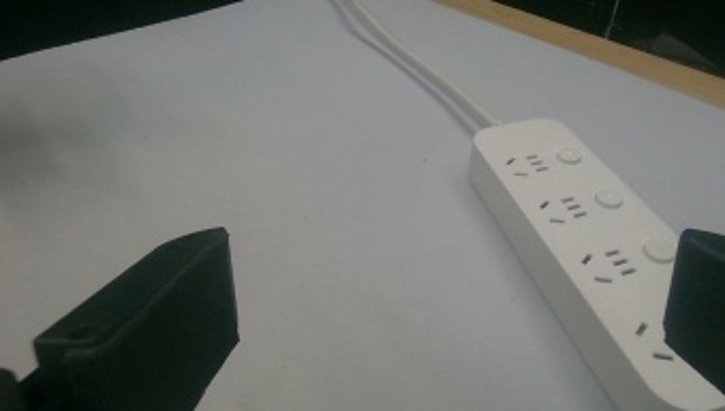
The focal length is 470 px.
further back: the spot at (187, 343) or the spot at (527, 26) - the spot at (527, 26)
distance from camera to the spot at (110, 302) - 7 cm
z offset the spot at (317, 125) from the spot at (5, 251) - 8 cm
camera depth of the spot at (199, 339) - 8 cm
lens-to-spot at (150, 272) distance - 7 cm
